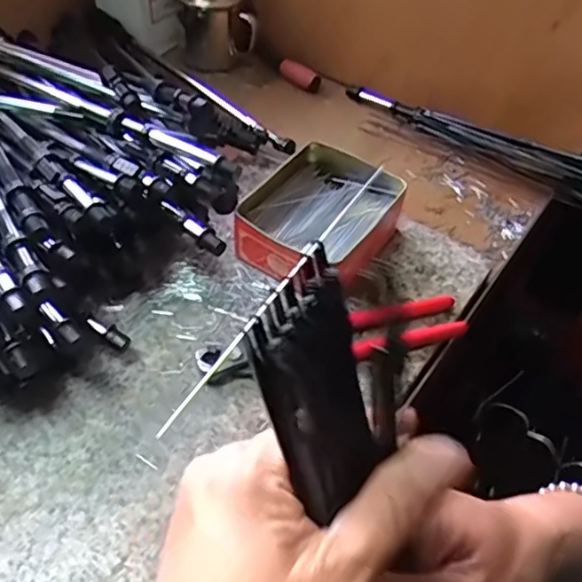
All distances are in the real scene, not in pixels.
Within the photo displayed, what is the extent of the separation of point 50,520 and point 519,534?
262mm

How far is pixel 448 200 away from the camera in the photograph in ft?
1.946

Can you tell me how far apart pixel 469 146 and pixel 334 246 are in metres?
0.224

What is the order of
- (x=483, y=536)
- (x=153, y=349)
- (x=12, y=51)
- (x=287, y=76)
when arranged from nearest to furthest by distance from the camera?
(x=483, y=536)
(x=153, y=349)
(x=12, y=51)
(x=287, y=76)

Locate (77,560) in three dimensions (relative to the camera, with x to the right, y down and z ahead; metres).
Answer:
(-0.121, 0.153, 0.345)

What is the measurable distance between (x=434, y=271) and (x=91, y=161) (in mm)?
282

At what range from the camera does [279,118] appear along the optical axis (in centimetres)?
70.1

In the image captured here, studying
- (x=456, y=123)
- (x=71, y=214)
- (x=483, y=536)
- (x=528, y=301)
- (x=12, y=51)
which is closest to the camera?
(x=483, y=536)

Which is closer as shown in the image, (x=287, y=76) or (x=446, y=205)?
(x=446, y=205)

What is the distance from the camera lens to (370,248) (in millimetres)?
499

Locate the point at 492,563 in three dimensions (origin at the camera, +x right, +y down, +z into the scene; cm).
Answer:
(7.6, 10.3, 22.9)

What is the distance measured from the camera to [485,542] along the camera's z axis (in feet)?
0.760

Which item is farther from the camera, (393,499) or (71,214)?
(71,214)

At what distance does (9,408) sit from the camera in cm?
40.3

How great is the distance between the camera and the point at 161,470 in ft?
1.247

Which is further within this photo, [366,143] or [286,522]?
[366,143]

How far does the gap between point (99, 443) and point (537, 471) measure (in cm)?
85.0

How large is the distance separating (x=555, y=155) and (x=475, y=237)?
11.1 cm

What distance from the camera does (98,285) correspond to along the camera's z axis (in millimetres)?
441

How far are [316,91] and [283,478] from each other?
58.8 cm

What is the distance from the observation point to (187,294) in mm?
471

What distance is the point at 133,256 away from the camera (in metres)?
0.442

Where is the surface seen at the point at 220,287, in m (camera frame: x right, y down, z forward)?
(-0.055, -0.003, 0.477)
